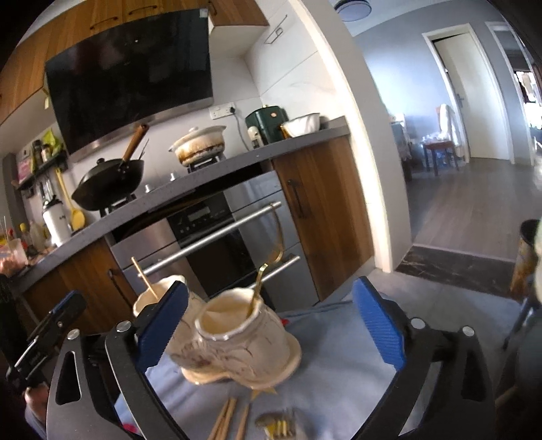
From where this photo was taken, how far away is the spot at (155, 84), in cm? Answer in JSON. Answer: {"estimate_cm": 77.9}
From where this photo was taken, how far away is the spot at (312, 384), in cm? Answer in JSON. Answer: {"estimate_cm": 19.2}
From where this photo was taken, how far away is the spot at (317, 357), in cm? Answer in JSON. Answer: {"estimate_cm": 22.7}
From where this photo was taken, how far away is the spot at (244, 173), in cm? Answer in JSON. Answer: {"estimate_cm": 75.0}
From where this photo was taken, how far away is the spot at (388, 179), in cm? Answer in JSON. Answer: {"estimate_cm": 89.1}
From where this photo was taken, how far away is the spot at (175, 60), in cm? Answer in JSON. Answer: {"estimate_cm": 74.7}
